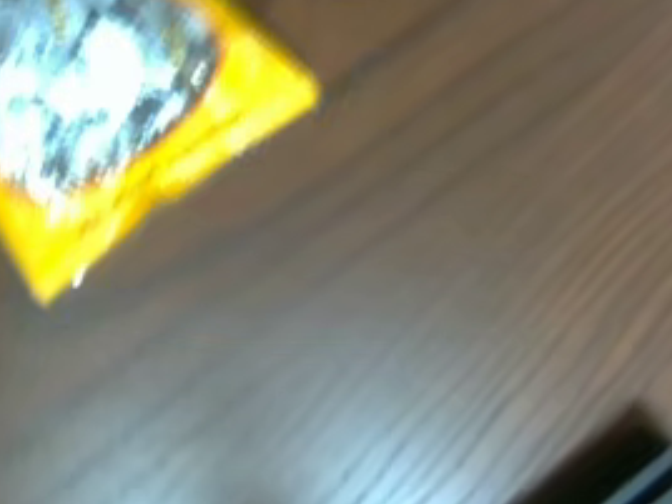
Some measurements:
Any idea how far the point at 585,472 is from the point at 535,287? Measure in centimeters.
7.6 cm.
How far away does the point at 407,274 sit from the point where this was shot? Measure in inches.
11.6 in.
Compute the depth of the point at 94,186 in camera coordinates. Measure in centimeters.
24.8 cm.
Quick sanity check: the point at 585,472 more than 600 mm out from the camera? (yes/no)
No.
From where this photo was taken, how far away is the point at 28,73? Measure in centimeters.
23.3 cm.
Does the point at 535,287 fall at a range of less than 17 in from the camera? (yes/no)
Yes.
